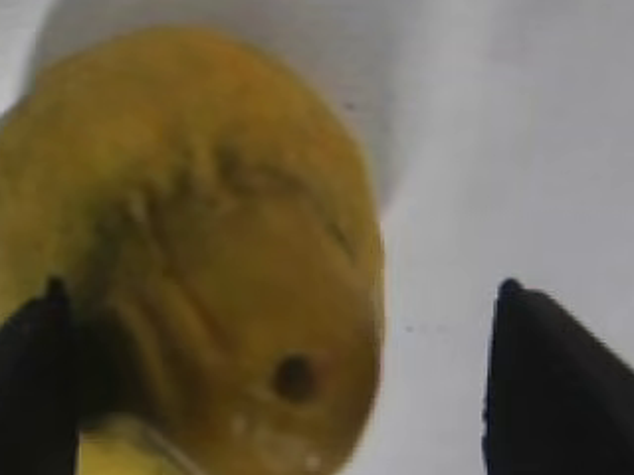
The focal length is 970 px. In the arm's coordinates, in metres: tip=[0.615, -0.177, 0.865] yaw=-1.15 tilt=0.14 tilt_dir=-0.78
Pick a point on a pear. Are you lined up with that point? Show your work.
Pear: pixel (175, 272)
Going straight down, the gripper lands at: (284, 358)
Error right in the picture ~ -0.013 m
Error up in the picture ~ 0.013 m
Picture right, in the arm's axes = (cos(yaw), sin(yaw)) = (cos(-1.15), sin(-1.15)) = (0.408, -0.913)
Picture up, in the arm's axes = (-sin(yaw), cos(yaw)) = (0.913, 0.408)
Move = error right * picture right + error up * picture up = -0.013 * (0.408, -0.913) + 0.013 * (0.913, 0.408) = (0.007, 0.017) m
Target = tip + move = (0.615, -0.177) + (0.007, 0.017) = (0.622, -0.160) m
Distance to move = sqrt(0.007**2 + 0.017**2) = 0.018 m
Lined up (within 0.02 m)? 0.018 < 0.02, so yes
